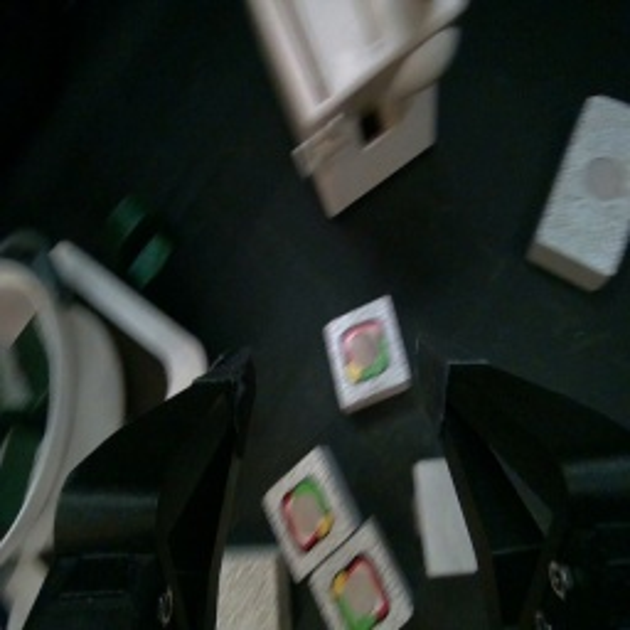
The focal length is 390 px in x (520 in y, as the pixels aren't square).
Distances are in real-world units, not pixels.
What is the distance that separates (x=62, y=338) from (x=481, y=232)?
9.32 inches

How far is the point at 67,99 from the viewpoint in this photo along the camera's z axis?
382 mm

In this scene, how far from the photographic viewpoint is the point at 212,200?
0.958 feet

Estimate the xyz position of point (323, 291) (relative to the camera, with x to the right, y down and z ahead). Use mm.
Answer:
(6, -12, 249)

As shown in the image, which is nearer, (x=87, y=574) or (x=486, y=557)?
(x=87, y=574)

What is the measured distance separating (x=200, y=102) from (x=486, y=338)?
263mm

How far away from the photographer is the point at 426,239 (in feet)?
0.774

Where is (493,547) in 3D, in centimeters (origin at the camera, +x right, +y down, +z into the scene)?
(4.7, 4.5, 10.0)

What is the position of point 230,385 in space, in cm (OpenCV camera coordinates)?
(-2.5, 1.5, 11.4)

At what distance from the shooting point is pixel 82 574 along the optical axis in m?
0.068

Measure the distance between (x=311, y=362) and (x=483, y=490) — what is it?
0.460 ft

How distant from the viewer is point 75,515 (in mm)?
70

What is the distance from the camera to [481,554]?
104mm

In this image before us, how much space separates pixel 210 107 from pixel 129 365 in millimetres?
172

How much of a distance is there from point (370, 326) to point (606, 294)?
0.404ft

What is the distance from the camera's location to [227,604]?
8.32 inches

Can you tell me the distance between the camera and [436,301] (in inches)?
8.88

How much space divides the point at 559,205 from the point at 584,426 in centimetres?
15.4

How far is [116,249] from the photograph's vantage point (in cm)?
28.6

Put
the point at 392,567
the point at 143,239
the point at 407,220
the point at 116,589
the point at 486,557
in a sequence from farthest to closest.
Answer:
the point at 143,239 > the point at 407,220 > the point at 392,567 > the point at 486,557 > the point at 116,589

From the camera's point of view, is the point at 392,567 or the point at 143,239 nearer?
the point at 392,567

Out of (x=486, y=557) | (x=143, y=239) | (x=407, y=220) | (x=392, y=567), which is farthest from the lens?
(x=143, y=239)

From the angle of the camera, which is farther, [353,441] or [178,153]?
[178,153]
